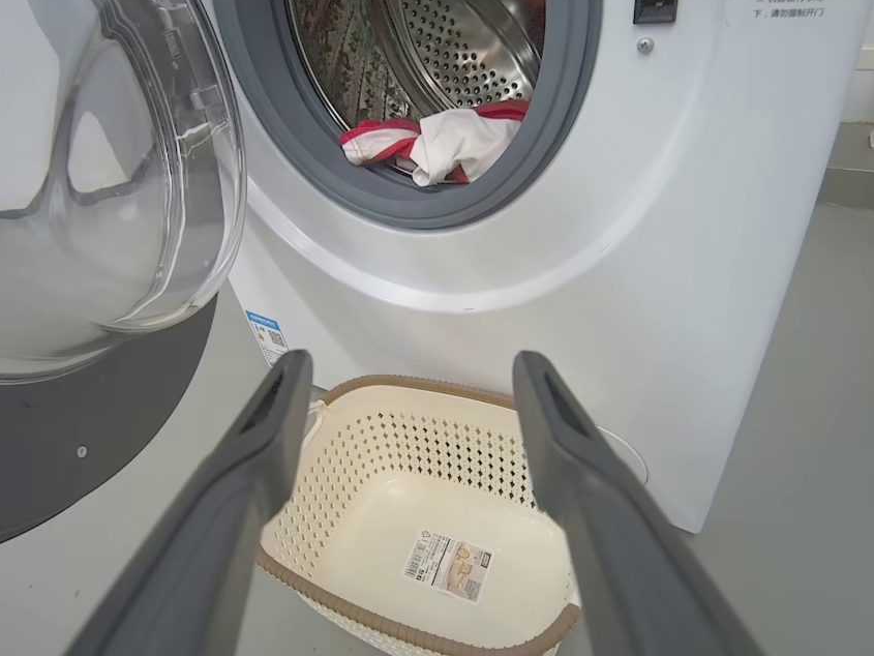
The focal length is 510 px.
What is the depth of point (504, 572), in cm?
51.3
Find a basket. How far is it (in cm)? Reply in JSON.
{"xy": [412, 543], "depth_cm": 56.5}
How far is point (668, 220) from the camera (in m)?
0.317
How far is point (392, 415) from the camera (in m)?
0.581
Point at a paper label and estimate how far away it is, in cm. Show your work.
Position in the image: (449, 564)
Opposite edges: (411, 551), (485, 578)
Span in pixels = √((485 - 411)² + (578 - 551)²) = 79 px
Actual span ≈ 8.3 cm
Distance = focal length · actual span / span in pixels = 510 · 8.3 / 79 = 53.6 cm
